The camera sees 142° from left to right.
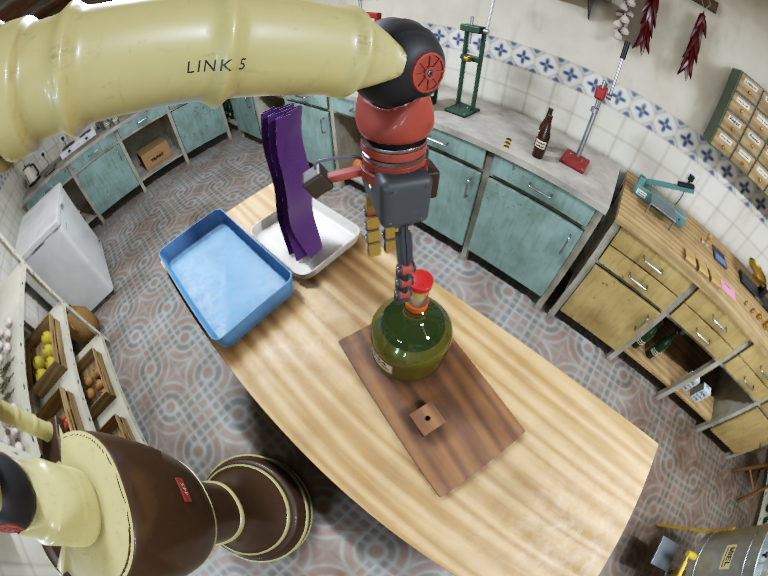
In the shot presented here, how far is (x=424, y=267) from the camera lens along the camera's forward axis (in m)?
2.033

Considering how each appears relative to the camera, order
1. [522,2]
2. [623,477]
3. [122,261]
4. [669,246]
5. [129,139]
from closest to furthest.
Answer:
[623,477] < [669,246] < [522,2] < [122,261] < [129,139]

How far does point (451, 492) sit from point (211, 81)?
0.765 meters

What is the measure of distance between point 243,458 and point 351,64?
151.1 cm

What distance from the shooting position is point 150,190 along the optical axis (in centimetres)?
269.7

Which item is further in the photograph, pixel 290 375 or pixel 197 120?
pixel 197 120

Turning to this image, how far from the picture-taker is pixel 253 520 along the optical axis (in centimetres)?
84.2

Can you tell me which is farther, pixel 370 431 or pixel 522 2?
pixel 522 2

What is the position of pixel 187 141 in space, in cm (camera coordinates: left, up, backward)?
(222.7, 166.1, -275.2)

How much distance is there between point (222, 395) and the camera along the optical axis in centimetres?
150.7

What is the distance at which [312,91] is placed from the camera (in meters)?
0.172

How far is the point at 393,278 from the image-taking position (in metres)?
0.917

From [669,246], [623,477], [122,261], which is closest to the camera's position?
[623,477]

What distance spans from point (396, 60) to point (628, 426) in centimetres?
98.7

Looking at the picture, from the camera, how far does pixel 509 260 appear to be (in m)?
1.744

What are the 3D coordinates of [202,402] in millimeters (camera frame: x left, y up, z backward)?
(1031, -651, -1472)

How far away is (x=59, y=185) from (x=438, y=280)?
329.6cm

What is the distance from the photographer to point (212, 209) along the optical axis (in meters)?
2.420

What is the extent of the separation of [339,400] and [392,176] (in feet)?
1.916

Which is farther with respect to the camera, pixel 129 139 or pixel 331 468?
pixel 129 139

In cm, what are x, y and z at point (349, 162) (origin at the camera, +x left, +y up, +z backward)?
(28.6, 104.1, -242.1)

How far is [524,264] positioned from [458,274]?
0.464 meters

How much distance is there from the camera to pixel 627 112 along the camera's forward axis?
1.124 metres
